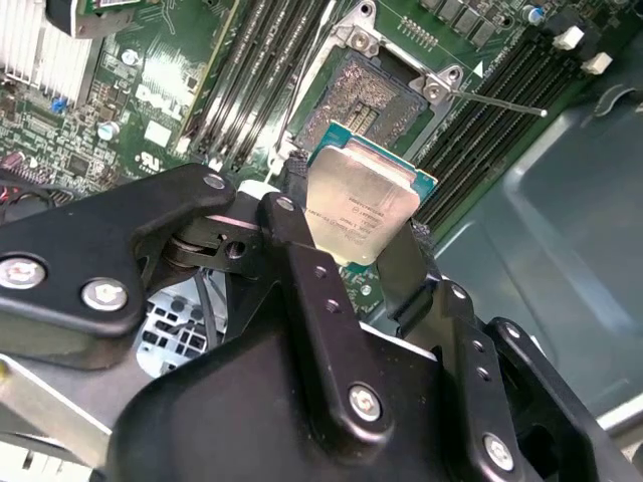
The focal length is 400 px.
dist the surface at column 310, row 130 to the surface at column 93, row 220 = 6 inches.
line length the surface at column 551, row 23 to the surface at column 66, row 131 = 10 inches.
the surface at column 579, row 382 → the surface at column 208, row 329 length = 8 inches.
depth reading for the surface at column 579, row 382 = 6 inches.
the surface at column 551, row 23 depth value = 7 inches.
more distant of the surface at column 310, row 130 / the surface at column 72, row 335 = The surface at column 310, row 130.
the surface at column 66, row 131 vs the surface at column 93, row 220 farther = The surface at column 66, row 131.
